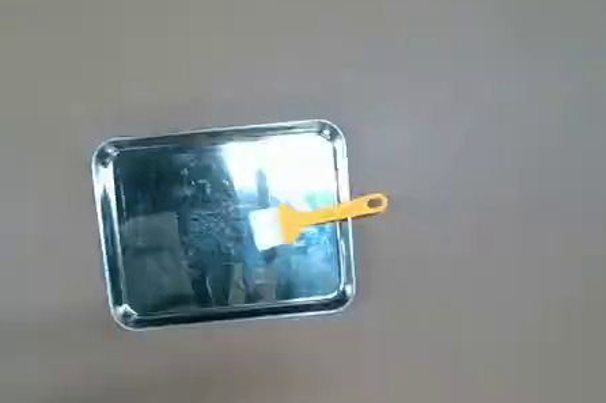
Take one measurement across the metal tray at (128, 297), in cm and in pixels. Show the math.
Real size ~ 20.4 cm
Opposite edges: (216, 129), (232, 317)
Size in pixels = sqrt((232 - 216)**2 + (317 - 129)**2) = 189 px
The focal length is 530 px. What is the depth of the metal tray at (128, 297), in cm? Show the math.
Distance from the camera = focal length * real size / size in pixels = 530 * 20.4 / 189 = 57.2 cm
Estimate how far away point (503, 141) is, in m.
0.570
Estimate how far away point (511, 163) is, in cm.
57.3
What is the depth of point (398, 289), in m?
0.588
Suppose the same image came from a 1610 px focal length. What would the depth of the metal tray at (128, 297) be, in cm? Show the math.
Distance from the camera = focal length * real size / size in pixels = 1610 * 20.4 / 189 = 173.8 cm
